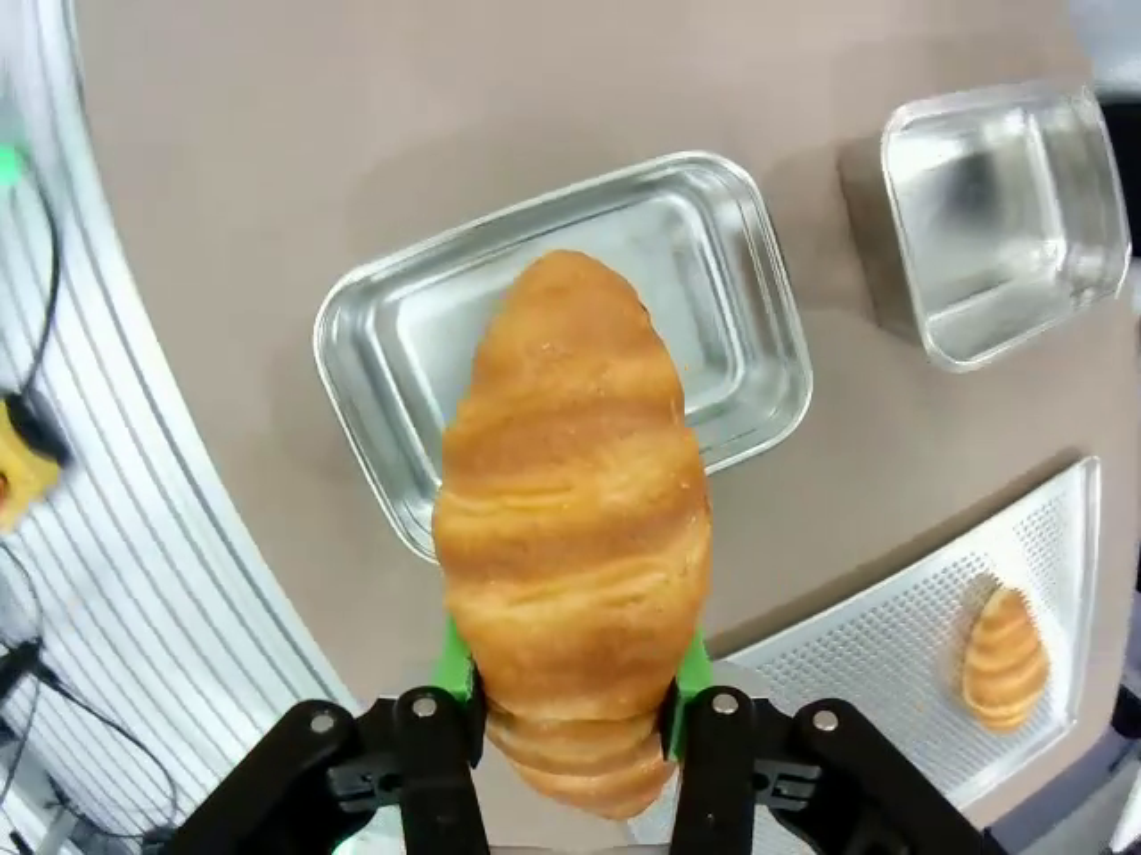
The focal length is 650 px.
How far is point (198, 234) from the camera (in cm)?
26.1
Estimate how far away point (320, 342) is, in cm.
22.3
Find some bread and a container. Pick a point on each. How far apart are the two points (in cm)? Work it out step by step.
Bread: at (573, 521), depth ≈ 10.7 cm
Container: at (988, 212), depth ≈ 30.5 cm
Difference across the image ≈ 28.1 cm
Depth difference = 30.5 − 10.7 = 19.8 cm
Straight-line distance = √(difference across the image² + depth difference²) = √(28.1² + 19.8²) = 34.4 cm
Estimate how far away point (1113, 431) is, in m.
0.365
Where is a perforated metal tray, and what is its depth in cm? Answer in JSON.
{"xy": [881, 651], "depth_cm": 37.8}
